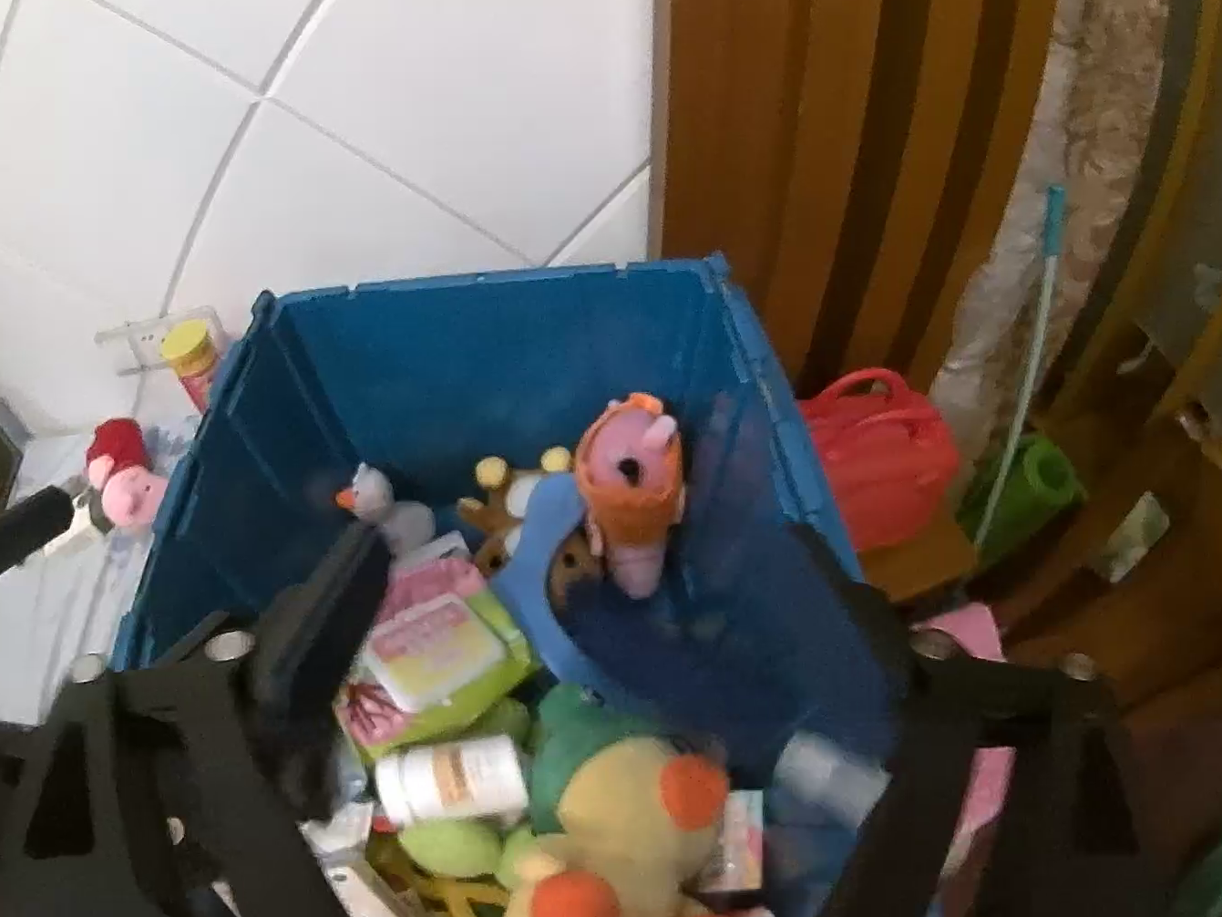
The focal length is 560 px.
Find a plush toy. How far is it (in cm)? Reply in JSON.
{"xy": [627, 460], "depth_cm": 46.0}
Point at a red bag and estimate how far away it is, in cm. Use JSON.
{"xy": [885, 448], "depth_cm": 64.3}
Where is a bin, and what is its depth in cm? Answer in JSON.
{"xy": [419, 378], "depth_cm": 51.0}
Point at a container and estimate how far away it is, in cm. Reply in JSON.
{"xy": [475, 777], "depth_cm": 24.1}
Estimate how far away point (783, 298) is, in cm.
63.3
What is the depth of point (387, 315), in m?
0.47
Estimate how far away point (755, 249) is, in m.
0.61
